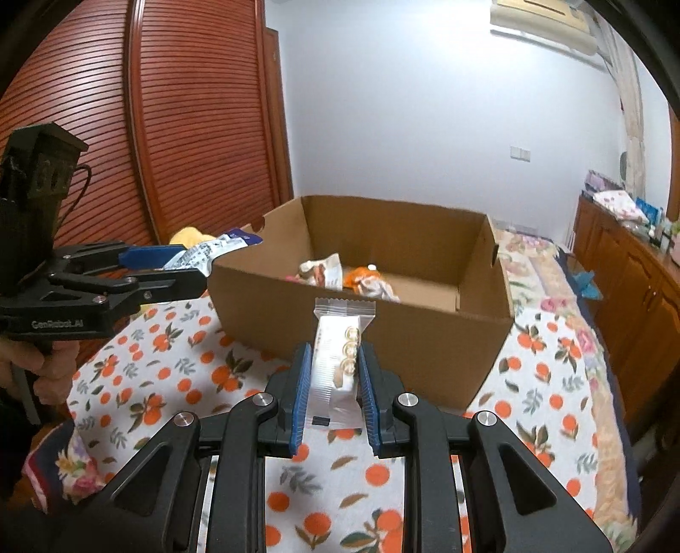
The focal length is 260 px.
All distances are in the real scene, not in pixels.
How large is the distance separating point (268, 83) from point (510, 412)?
147.4 cm

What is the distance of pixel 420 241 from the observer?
38.2 centimetres

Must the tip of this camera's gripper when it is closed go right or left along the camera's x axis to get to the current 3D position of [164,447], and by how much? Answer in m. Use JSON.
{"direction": "left", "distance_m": 0.047}

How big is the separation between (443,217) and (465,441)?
1.123 feet

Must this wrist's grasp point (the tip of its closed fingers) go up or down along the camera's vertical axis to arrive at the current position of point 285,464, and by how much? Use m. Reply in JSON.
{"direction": "down", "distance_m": 0.123}

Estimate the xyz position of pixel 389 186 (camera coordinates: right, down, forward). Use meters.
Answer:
(0.463, -0.787, 2.025)

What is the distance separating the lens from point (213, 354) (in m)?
0.30

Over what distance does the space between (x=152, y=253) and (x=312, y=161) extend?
2.26m

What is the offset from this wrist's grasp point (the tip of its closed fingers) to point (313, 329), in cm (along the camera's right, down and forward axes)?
(-1.9, 0.5, 10.1)

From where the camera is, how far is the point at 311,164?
218.8cm

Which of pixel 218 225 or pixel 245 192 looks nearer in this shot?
pixel 218 225

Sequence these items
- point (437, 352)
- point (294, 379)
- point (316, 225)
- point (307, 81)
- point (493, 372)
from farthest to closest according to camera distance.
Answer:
point (307, 81) > point (316, 225) > point (493, 372) > point (437, 352) > point (294, 379)

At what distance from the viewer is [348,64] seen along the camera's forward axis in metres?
1.54

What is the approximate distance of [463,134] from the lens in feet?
5.05

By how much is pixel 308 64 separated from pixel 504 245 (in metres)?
2.04

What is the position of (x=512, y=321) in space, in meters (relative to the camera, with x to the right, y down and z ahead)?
(0.121, 0.027, 0.145)

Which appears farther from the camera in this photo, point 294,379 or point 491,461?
point 294,379

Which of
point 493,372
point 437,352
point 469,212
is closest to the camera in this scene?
point 437,352

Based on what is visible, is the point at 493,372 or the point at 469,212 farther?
the point at 469,212

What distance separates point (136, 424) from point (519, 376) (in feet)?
1.46

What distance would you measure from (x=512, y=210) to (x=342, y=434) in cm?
214.8

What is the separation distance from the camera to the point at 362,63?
1.50 metres

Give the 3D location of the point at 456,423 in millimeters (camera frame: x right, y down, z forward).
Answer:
(38, 44, 67)

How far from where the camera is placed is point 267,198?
1.27 meters

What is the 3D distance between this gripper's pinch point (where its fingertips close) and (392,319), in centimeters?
7.0

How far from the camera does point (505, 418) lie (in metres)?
0.19

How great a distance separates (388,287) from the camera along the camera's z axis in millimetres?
374
